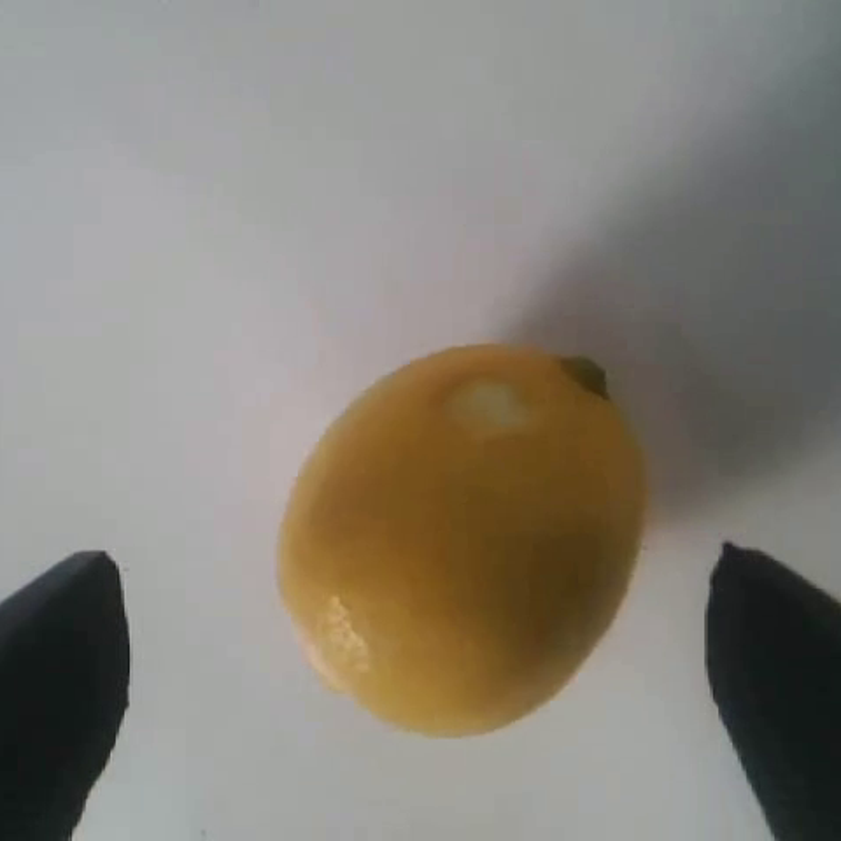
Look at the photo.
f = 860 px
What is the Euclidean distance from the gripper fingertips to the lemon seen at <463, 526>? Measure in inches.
My estimate: 0.5 inches.
